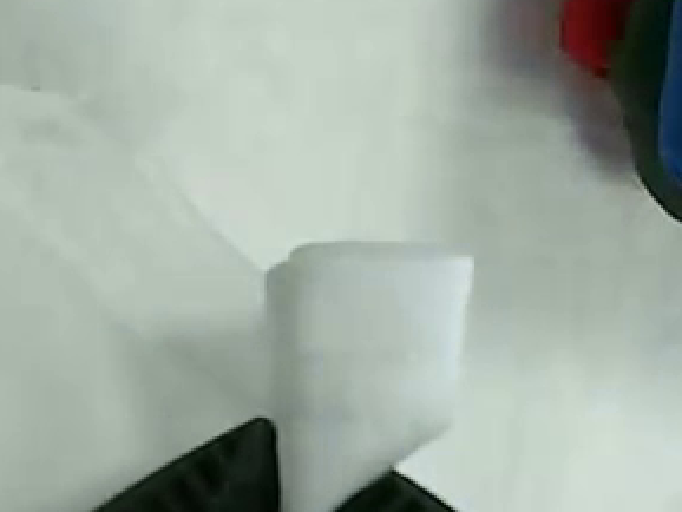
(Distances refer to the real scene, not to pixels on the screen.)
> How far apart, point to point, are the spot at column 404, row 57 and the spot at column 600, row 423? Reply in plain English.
Straight line: 0.085 m.
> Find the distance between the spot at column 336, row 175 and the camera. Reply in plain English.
Looks like 0.211 m.
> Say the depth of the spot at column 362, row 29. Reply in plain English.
Around 0.210 m.
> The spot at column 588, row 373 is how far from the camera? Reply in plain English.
It's about 0.217 m away.
